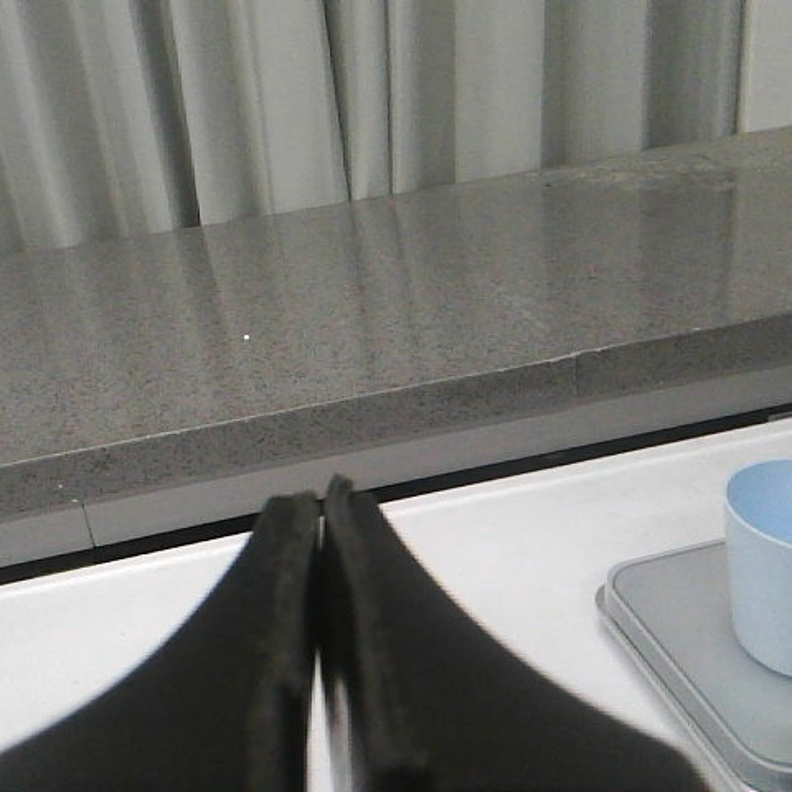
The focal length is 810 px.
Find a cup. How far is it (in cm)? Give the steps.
Position in the image: (784, 520)
Endpoints: (785, 459), (785, 674)
Apparent size = 674 − 459 = 215 px
True size ≈ 10.0 cm
Distance = focal length × true size ÷ apparent size = 810 × 10.0 ÷ 215 = 37.7 cm
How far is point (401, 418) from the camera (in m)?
0.594
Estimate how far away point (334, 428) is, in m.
0.588
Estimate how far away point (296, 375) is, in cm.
62.9
